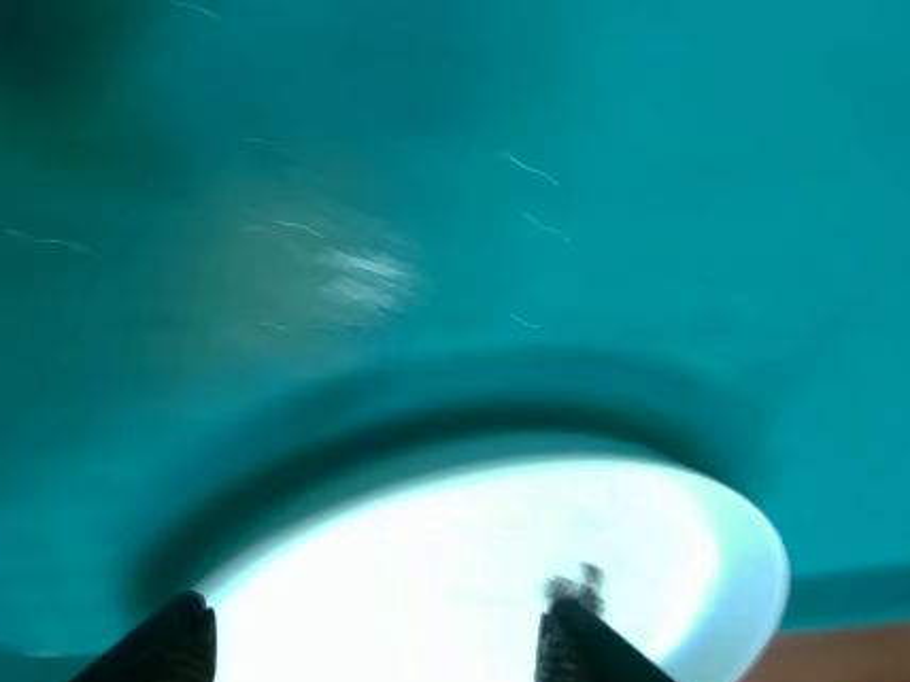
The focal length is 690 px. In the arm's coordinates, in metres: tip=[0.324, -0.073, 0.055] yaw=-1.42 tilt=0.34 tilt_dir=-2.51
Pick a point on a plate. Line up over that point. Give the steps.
Plate: at (481, 595)
Spot straight below the gripper: (326, 352)
Error right in the image ≈ 0.041 m
Error up in the image ≈ -0.092 m
Image right, in the arm's axes = (cos(yaw), sin(yaw)) = (cos(-1.42), sin(-1.42)) = (0.150, -0.989)
Image up, in the arm's axes = (-sin(yaw), cos(yaw)) = (0.989, 0.150)
Move = error right × image right + error up × image up = 0.041 × (0.150, -0.989) + (-0.092) × (0.989, 0.150) = (-0.085, -0.054) m
Target = tip + move = (0.324, -0.073) + (-0.085, -0.054) = (0.239, -0.127) m
Length of the move = √((-0.085)² + (-0.054)²) = 0.101 m
Already lined up (within 0.02 m)? 0.101 ≥ 0.02, so no
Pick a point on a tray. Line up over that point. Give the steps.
Tray: at (334, 194)
Spot straight below the gripper: (326, 352)
Error right in the image ≈ 0.002 m
Error up in the image ≈ 0.034 m
Image right, in the arm's axes = (cos(yaw), sin(yaw)) = (cos(-1.42), sin(-1.42)) = (0.150, -0.989)
Image up, in the arm's axes = (-sin(yaw), cos(yaw)) = (0.989, 0.150)
Move = error right × image right + error up × image up = 0.002 × (0.150, -0.989) + 0.034 × (0.989, 0.150) = (0.034, 0.003) m
Target = tip + move = (0.324, -0.073) + (0.034, 0.003) = (0.358, -0.070) m
Length of the move = √(0.034² + 0.003²) = 0.034 m
Already lined up (within 0.02 m)? 0.034 ≥ 0.02, so no
